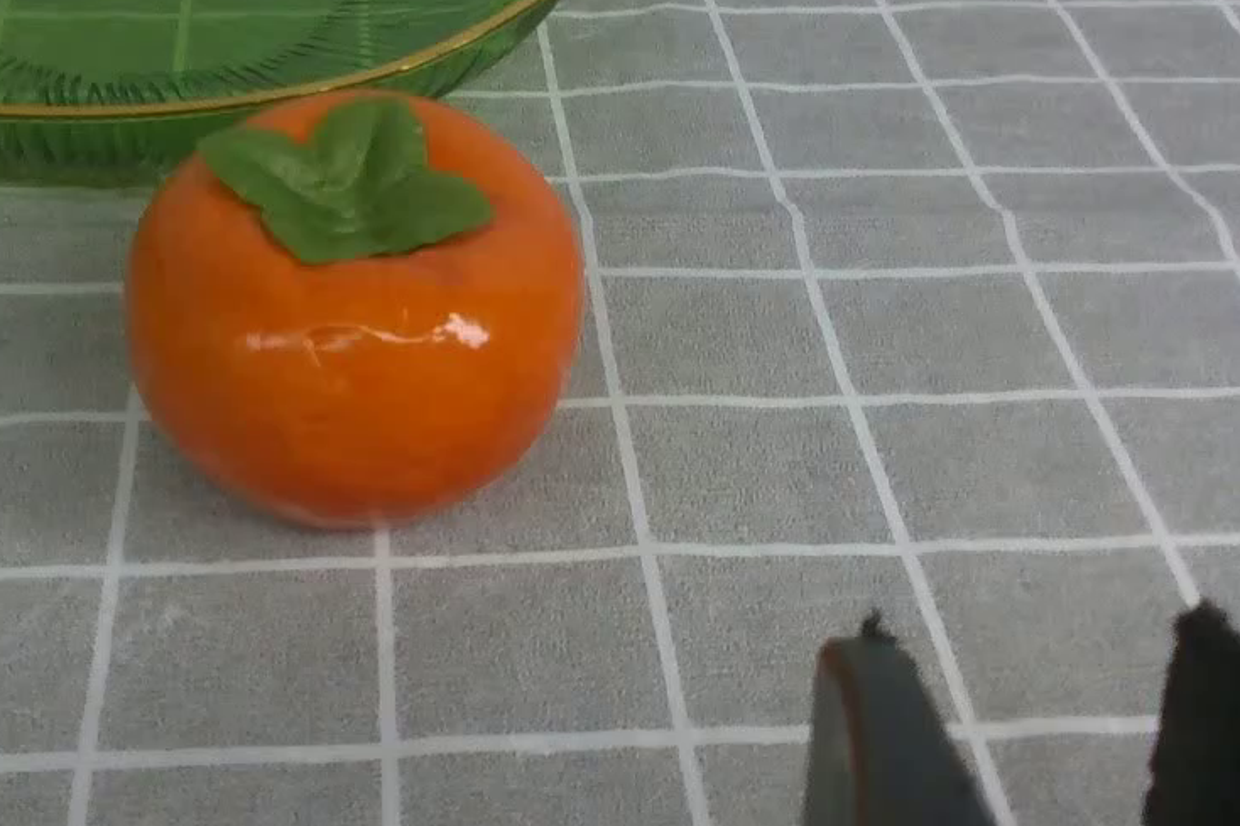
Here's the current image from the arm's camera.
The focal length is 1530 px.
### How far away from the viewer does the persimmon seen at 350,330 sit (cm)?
Its depth is about 24.2 centimeters.

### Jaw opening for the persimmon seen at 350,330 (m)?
About 0.078 meters, judging by the image.

